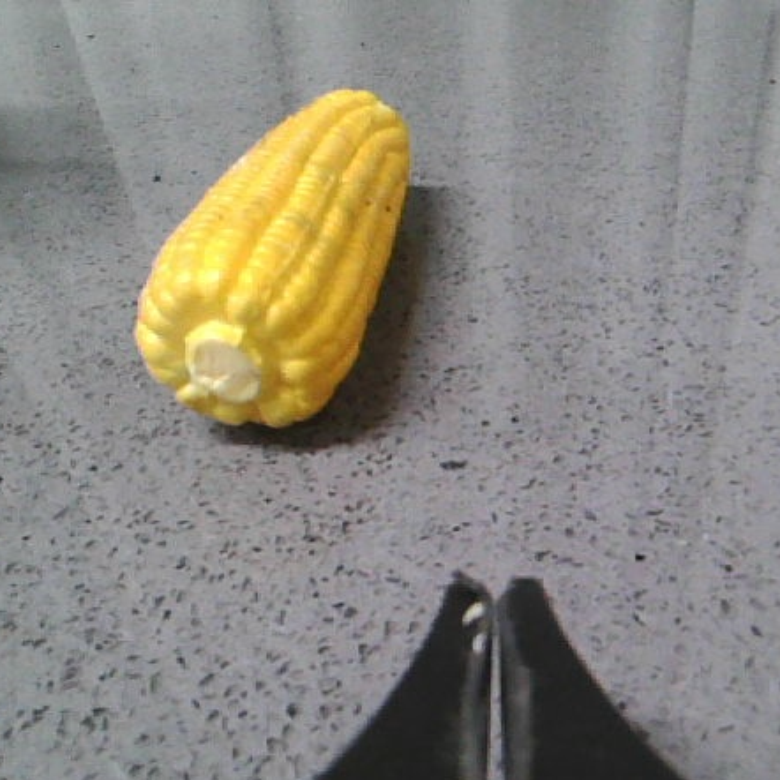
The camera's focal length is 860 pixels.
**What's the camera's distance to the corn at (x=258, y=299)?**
Approximately 0.187 m.

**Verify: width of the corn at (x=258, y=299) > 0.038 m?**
yes

